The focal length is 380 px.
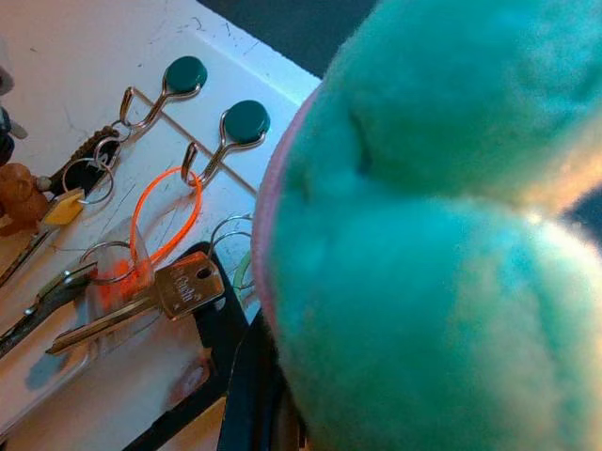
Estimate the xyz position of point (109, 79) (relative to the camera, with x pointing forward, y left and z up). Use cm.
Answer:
(20.0, 10.1, 7.5)

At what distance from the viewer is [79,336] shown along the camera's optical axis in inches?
5.06

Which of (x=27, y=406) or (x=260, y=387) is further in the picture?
(x=27, y=406)

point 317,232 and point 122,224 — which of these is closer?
point 317,232

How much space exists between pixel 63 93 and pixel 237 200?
12.8cm

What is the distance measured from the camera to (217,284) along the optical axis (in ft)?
0.433

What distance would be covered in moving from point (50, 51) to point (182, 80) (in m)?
0.099

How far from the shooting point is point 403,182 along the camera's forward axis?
59 millimetres

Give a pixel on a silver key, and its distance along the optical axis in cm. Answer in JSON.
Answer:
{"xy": [155, 296], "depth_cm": 13.2}

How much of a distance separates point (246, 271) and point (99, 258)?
2.50 inches

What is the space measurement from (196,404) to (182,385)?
0.012 m

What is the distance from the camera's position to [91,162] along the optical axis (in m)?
0.176

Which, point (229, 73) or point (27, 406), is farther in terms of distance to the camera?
point (229, 73)

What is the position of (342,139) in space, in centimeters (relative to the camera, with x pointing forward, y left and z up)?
(6.2, -0.7, 1.3)

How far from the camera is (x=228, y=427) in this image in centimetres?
6.6

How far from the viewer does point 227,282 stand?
5.35 inches

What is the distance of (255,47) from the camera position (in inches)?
7.22

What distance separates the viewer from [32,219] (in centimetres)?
17.0
